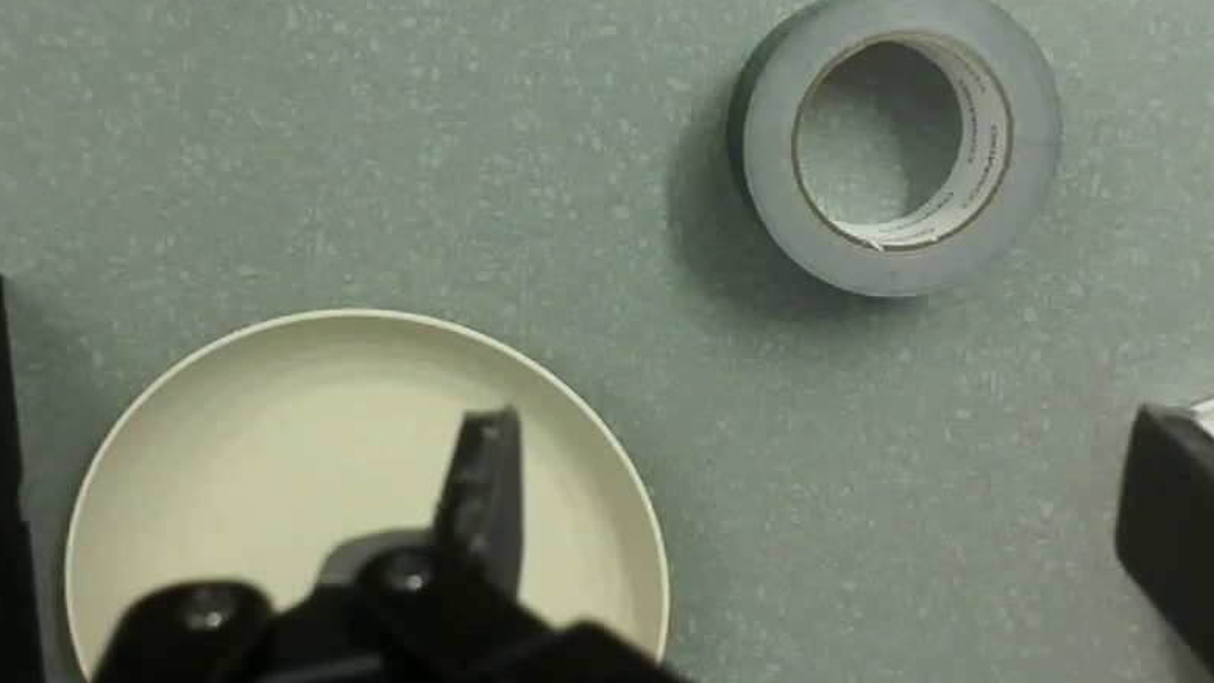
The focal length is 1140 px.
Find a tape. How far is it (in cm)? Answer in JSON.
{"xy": [885, 259], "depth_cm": 44.3}
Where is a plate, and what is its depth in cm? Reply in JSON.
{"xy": [275, 454], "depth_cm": 49.9}
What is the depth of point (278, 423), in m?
0.496
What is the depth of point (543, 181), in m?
0.483
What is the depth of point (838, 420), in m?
0.508
